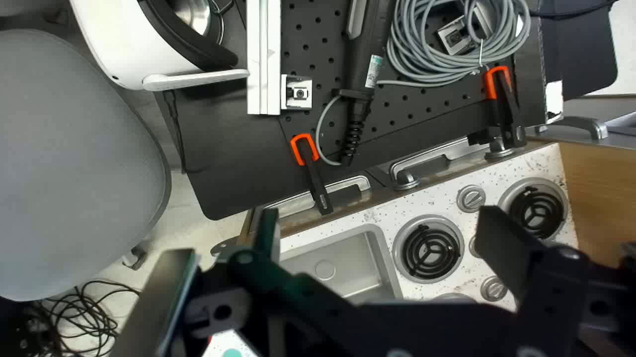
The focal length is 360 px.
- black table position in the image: 223,163
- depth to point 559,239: 0.70 metres
